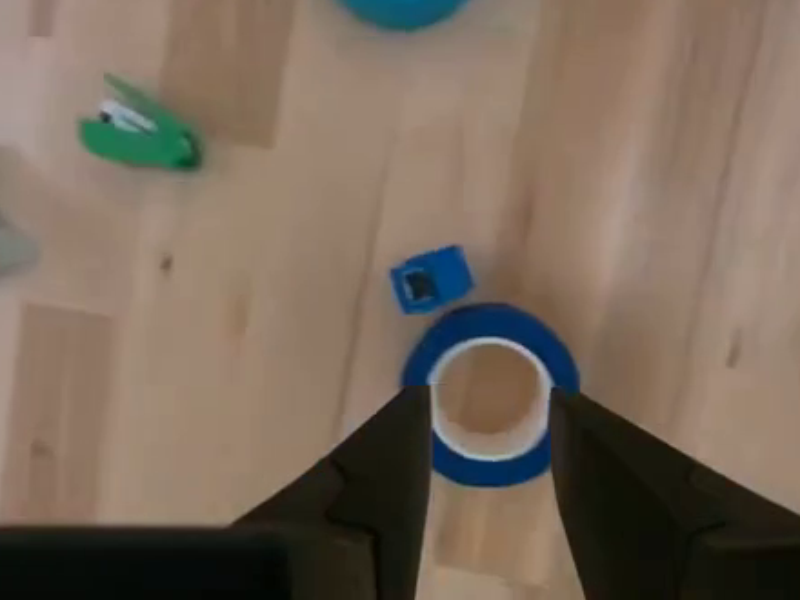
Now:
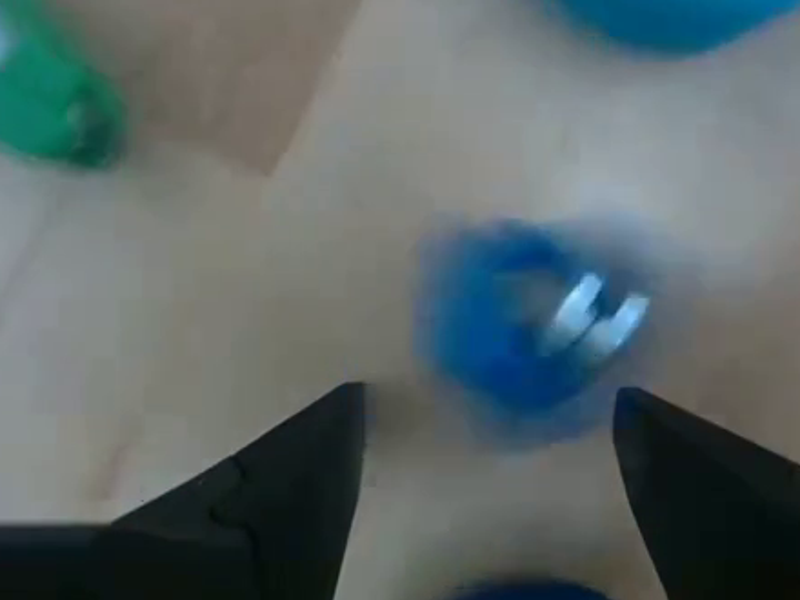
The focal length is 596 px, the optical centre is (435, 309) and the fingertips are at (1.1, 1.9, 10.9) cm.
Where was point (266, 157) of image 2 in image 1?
[266, 132]
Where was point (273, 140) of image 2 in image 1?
[267, 127]
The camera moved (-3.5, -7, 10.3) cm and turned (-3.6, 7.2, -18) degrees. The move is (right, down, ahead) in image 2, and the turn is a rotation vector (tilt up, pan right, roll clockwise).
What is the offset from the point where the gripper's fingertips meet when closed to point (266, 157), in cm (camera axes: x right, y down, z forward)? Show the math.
Same point in image 1: (266, 132)
Lens distortion: small
Without the rotation = (266, 132) rotated by (3.6, -7.2, 18) degrees = (252, 24)
Shift in y = 24 - 157 = -133 px
Pixels from centre = 24 - 309 = -285 px
Depth = (focal length * move down - pixels from centre * move ahead) / shift = (596 * (-7) - (-285) * 10.3) / (-133) = (-4172 - (-2935.5)) / (-133) = -1236.5 / (-133) = 9.3 cm
Right of the camera = (x - centre x) * depth / focal length = (266 - 435) * 9.3 / 596 = -2.6 cm
Down from the camera = (y - centre y) * depth / focal length = (157 - 309) * 9.3 / 596 = -2.4 cm
From the fingertips = (right, down, depth) - fingertips = (-2.6, -2.4, 9.3) - (1.1, 1.9, 10.9) = (-3.7, -4.3, -1.6) cm
Between the fingers? no
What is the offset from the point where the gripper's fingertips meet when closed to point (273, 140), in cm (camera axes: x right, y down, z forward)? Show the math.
Same point in image 1: (267, 127)
Lens distortion: small
Without the rotation = (267, 127) rotated by (3.6, -7.2, 18) degrees = (255, 19)
Shift in y = 19 - 140 = -121 px
Pixels from centre = 19 - 309 = -290 px
Depth = (focal length * move down - pixels from centre * move ahead) / shift = (596 * (-7) - (-290) * 10.3) / (-121) = (-4172 - (-2987)) / (-121) = -1185 / (-121) = 9.8 cm
Right of the camera = (x - centre x) * depth / focal length = (273 - 435) * 9.8 / 596 = -2.7 cm
Down from the camera = (y - centre y) * depth / focal length = (140 - 309) * 9.8 / 596 = -2.8 cm
From the fingertips = (right, down, depth) - fingertips = (-2.7, -2.8, 9.8) - (1.1, 1.9, 10.9) = (-3.8, -4.7, -1.1) cm
Between the fingers? no
